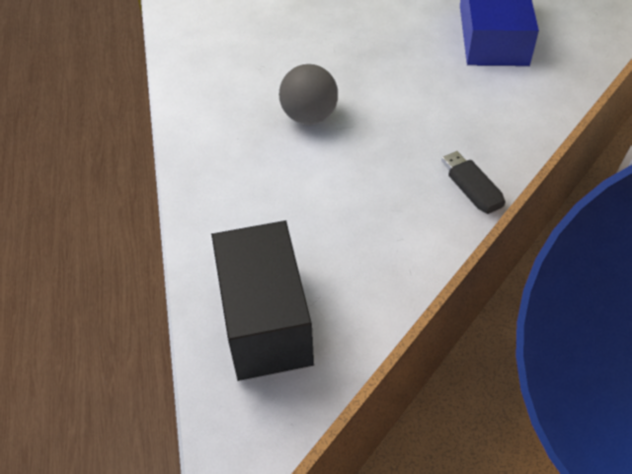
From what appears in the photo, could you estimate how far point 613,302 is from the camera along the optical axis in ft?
1.077

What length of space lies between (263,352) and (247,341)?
0.048 ft

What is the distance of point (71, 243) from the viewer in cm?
147.7

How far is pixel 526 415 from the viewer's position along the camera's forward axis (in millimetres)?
361

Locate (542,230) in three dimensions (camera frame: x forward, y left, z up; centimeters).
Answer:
(43.2, -13.4, 0.4)

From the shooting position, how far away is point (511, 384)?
37.1 cm

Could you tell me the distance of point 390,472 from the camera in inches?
13.57

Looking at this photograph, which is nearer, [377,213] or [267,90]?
[377,213]

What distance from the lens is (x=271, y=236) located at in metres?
0.384

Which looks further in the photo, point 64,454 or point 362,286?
point 64,454

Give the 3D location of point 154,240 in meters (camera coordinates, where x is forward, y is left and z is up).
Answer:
(1.476, 0.326, -0.007)

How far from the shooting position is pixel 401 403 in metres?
0.348

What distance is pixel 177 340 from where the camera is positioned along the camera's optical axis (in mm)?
396

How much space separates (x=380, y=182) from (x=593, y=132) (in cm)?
12.9

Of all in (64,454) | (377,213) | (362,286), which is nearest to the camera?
(362,286)

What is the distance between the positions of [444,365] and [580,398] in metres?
0.079

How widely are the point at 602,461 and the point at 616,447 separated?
0.012 m
